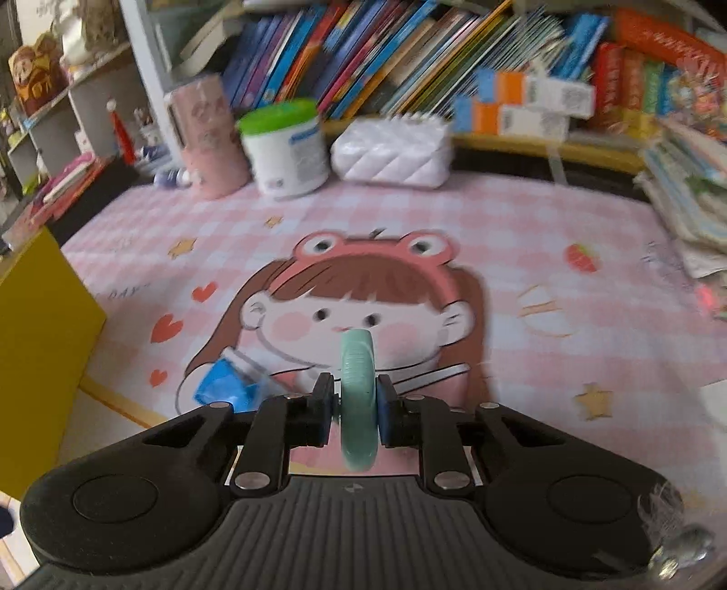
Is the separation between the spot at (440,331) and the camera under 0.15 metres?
no
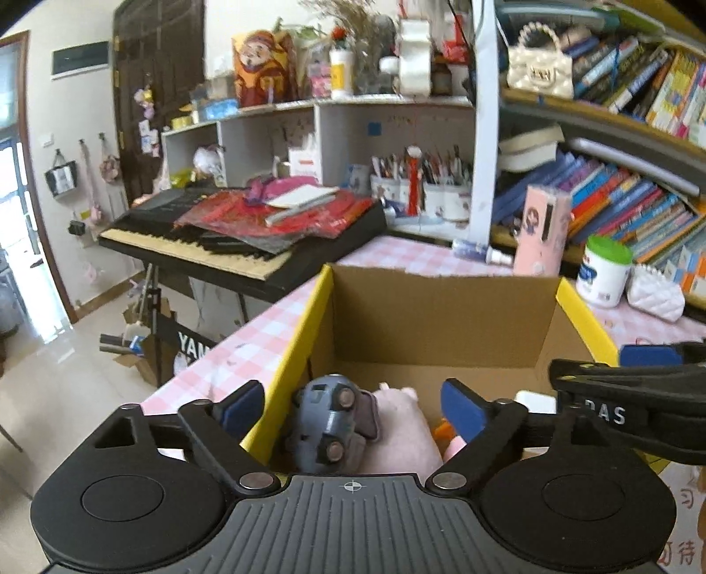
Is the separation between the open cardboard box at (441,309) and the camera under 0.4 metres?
yes
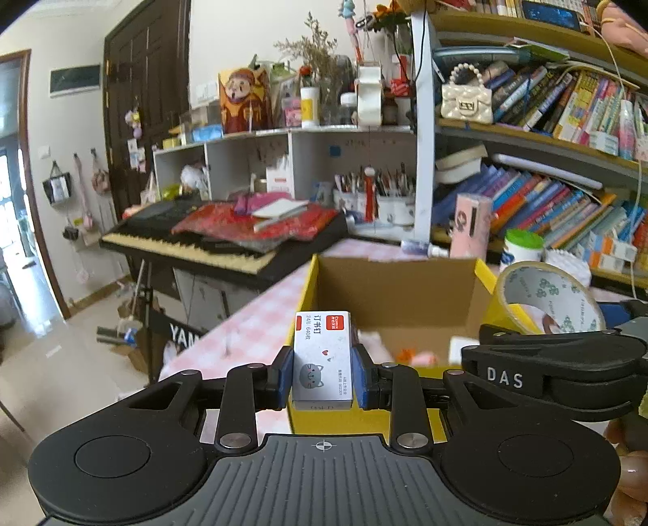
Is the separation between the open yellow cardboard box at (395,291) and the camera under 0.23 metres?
no
